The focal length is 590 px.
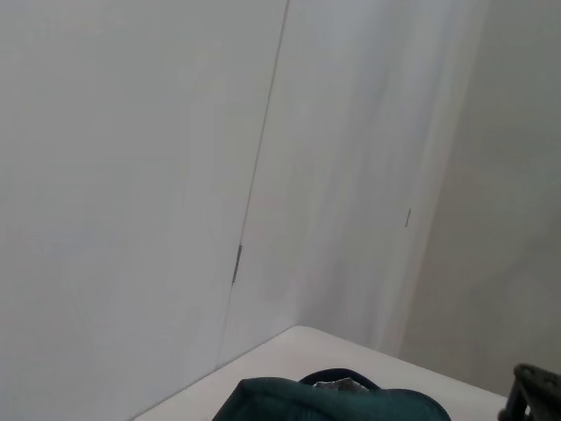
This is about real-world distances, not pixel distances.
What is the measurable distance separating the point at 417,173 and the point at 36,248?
983 millimetres

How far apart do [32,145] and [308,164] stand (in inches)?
16.09

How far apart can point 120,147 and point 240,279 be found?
256 mm

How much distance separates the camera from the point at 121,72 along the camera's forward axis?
39.4 cm

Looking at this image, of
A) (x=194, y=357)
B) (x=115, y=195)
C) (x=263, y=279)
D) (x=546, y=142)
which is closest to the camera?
(x=115, y=195)

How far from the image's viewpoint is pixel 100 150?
1.293 feet

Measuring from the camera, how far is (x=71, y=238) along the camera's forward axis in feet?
1.28

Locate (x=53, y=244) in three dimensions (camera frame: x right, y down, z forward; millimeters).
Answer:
(-144, 21, 378)

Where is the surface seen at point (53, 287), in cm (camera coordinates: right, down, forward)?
(-14.8, 5.0, 38.8)

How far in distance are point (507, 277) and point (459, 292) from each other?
0.13 meters

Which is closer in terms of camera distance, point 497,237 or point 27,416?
point 27,416

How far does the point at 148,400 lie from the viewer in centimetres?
52.7

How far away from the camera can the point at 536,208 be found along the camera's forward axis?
1.49 metres

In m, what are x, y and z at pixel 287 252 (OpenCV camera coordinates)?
(0.009, 0.052, 0.725)

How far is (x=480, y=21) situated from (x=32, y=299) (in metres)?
1.33

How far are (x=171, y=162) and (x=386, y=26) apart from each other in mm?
481

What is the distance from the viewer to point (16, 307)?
0.36 m

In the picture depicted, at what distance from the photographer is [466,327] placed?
157.7 centimetres

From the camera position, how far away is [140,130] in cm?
42.6

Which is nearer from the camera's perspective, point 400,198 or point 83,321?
point 83,321

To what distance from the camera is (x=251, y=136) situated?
22.49 inches

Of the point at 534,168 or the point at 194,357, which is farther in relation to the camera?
the point at 534,168

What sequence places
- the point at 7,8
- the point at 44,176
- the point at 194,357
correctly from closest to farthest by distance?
1. the point at 7,8
2. the point at 44,176
3. the point at 194,357
